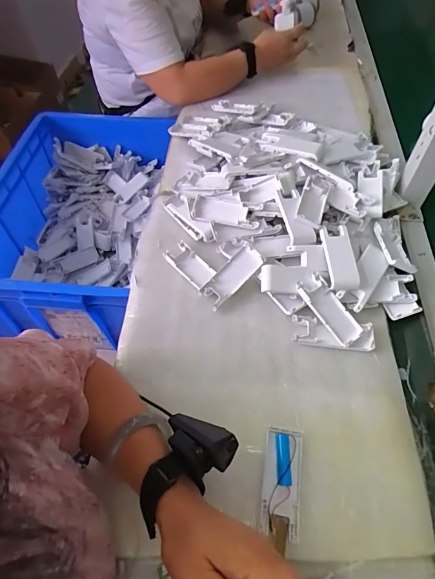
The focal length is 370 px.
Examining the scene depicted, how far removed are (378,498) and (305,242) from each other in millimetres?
319

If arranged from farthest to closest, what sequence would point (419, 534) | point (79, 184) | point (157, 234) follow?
point (79, 184) > point (157, 234) > point (419, 534)

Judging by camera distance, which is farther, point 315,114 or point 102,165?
point 102,165

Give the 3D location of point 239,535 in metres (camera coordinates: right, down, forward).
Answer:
(0.017, 0.184, 0.273)

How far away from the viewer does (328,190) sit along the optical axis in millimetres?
568

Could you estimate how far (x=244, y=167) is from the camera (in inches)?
23.07

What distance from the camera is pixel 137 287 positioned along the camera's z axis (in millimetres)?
527

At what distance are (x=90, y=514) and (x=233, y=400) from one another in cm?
18.9

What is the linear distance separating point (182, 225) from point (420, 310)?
1.197 ft

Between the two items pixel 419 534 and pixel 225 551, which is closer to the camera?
pixel 225 551

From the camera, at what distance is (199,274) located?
53.6 centimetres

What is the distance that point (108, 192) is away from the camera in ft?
3.027

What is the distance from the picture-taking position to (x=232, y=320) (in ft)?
1.636

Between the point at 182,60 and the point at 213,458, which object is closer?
the point at 213,458

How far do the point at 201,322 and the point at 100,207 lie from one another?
1.786 ft

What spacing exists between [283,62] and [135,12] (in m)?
0.352

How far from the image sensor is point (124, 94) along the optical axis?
931 mm

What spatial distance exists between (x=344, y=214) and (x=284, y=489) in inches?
15.55

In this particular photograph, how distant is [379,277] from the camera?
50.8cm

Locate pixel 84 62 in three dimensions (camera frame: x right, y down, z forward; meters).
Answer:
(-0.799, -1.371, 2.203)

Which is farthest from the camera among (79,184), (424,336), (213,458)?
(79,184)

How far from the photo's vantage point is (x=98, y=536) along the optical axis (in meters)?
0.310

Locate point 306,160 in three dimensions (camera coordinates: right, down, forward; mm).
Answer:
(145, -209, 594)
